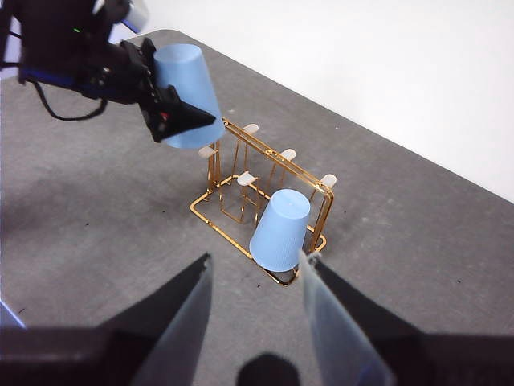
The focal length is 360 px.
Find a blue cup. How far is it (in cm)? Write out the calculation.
Pixel: (277, 240)
Edges: (269, 269), (290, 189)
Span in pixels = sqrt((290 - 269)^2 + (269 - 189)^2) = 83 px
Physical span ≈ 12.4 cm
Depth = focal length * physical span / span in pixels = 360 * 12.4 / 83 = 53.8 cm
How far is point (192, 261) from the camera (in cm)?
57.5
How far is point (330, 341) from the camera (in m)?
0.099
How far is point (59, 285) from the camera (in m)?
0.517
